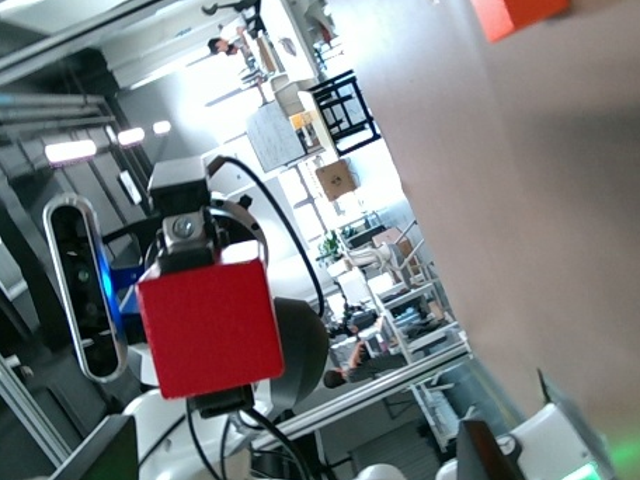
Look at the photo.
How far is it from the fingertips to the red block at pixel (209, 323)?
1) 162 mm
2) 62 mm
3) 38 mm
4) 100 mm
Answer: 4) 100 mm
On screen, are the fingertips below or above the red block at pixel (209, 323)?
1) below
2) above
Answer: 1) below
